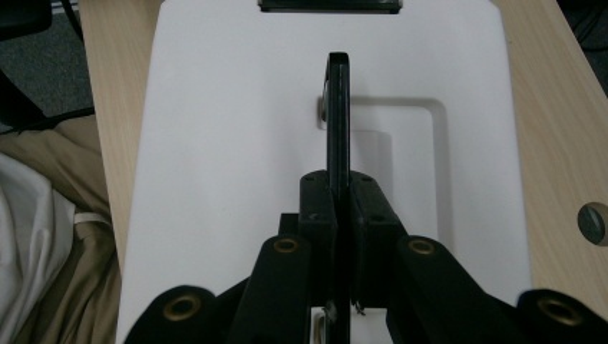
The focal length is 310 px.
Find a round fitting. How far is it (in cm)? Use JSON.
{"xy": [592, 221], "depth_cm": 35.7}
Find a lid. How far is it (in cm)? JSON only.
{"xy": [230, 144], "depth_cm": 12.5}
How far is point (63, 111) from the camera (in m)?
1.041
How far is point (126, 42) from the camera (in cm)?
37.9
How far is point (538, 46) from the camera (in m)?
0.398
